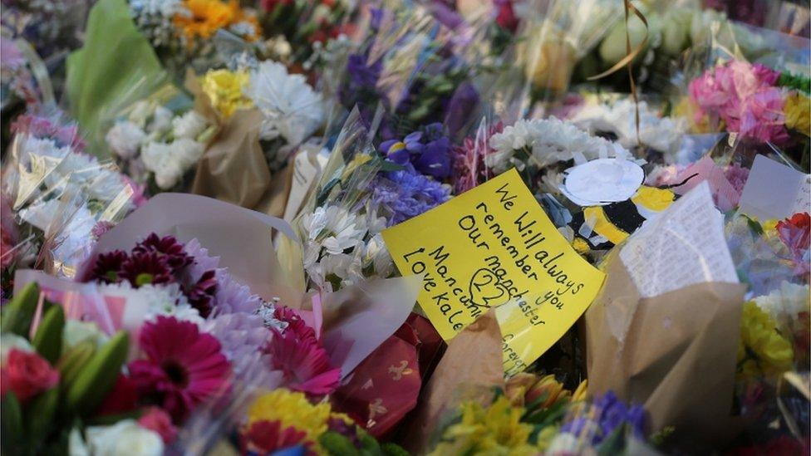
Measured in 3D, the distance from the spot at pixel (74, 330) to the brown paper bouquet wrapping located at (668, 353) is 51.8 cm.
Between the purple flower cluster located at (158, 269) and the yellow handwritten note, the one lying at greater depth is the yellow handwritten note.
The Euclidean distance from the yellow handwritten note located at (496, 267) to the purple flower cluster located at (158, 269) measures 37.6 cm.
